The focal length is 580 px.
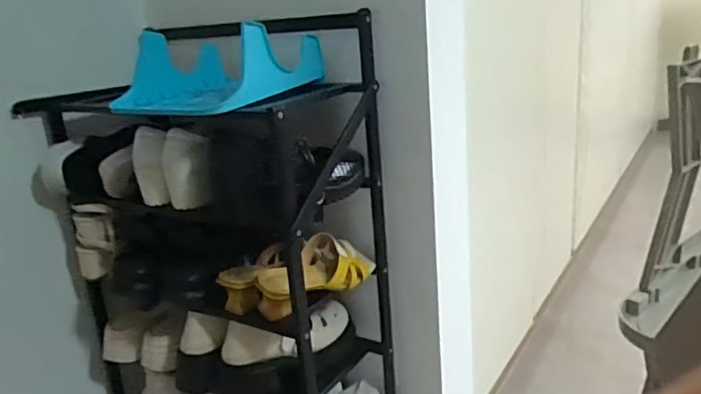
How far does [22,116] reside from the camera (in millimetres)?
905

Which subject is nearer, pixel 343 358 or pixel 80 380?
pixel 343 358

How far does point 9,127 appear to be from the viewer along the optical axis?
882mm

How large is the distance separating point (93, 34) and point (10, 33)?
170 millimetres

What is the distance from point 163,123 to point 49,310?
450 millimetres

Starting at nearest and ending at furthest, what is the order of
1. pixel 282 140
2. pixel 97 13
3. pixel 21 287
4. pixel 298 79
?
pixel 282 140, pixel 298 79, pixel 21 287, pixel 97 13

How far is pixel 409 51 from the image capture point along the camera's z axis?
0.82m

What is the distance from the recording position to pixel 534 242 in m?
1.48

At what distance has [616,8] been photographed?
2216mm

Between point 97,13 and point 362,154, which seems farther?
point 97,13

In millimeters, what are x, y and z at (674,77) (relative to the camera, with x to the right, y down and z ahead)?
(201, -74, 358)

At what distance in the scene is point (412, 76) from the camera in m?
0.83

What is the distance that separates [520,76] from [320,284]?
2.828 ft

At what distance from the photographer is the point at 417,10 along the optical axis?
801 millimetres

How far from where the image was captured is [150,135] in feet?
2.67

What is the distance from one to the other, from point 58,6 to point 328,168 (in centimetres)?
59.9

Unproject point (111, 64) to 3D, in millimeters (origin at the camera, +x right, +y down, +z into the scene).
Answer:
(-453, -251, 1092)

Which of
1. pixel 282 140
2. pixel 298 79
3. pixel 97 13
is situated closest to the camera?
pixel 282 140

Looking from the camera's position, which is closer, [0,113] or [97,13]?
[0,113]

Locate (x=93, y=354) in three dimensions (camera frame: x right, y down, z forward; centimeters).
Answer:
(-47.3, 29.0, 105.8)

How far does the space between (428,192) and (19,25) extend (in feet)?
2.31

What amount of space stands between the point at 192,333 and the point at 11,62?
0.51m

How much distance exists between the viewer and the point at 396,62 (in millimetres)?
826
